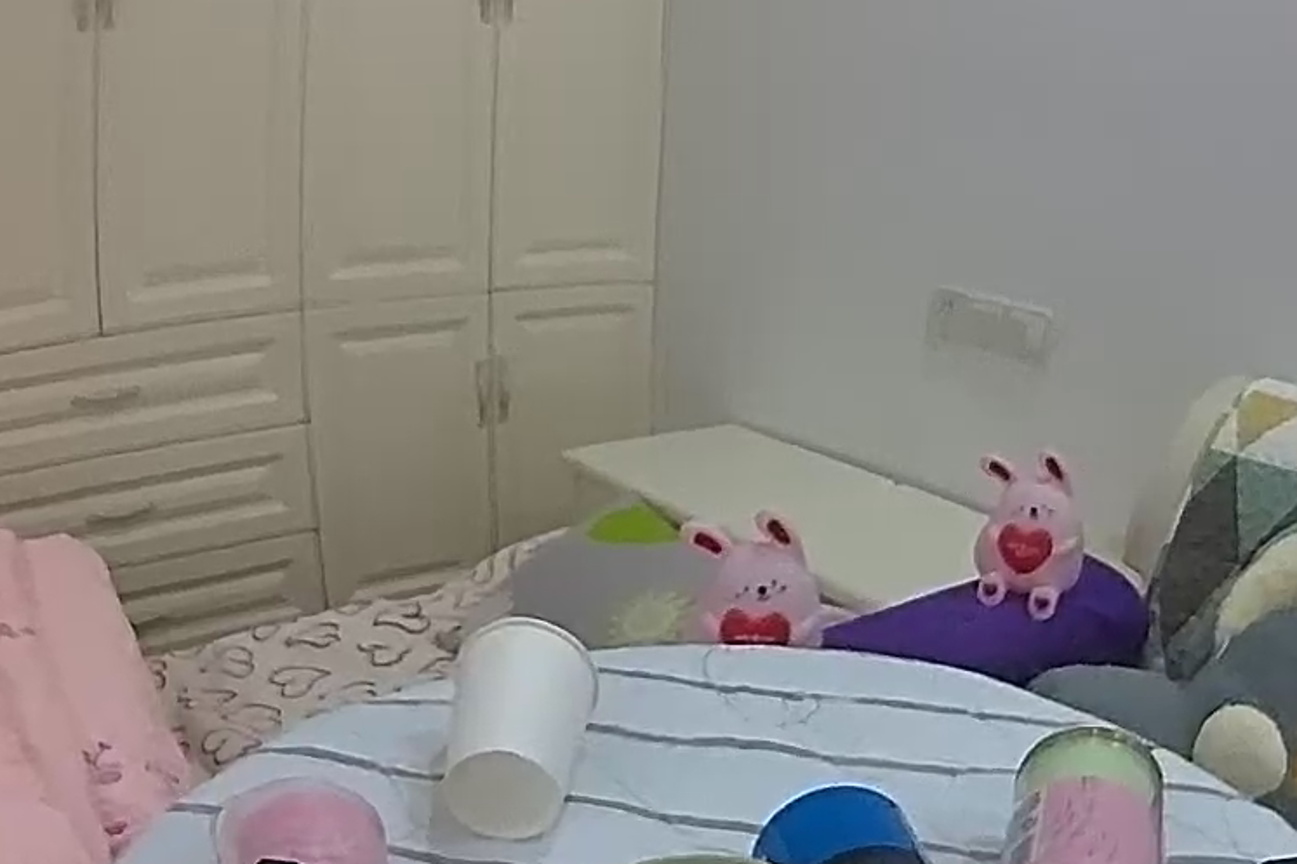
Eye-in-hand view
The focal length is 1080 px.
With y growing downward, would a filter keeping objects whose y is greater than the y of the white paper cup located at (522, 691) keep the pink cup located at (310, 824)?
yes

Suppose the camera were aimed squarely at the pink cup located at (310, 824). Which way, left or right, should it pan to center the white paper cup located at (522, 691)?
right

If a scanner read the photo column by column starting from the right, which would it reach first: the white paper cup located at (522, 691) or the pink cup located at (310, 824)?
the white paper cup

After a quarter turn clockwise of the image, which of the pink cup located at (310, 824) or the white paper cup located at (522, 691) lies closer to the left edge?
the pink cup

